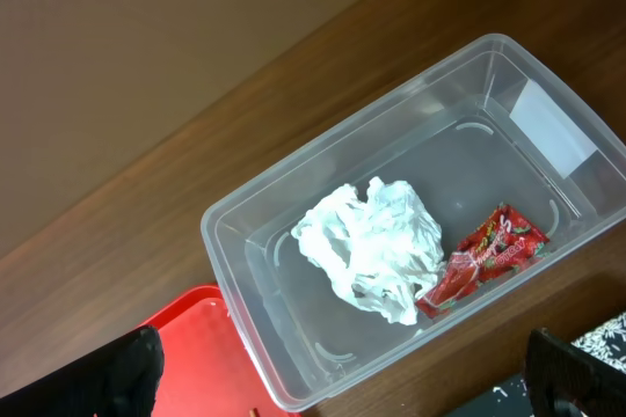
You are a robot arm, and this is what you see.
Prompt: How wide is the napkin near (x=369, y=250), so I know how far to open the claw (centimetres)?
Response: 12.1 centimetres

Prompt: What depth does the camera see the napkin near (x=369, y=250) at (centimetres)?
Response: 35.8 centimetres

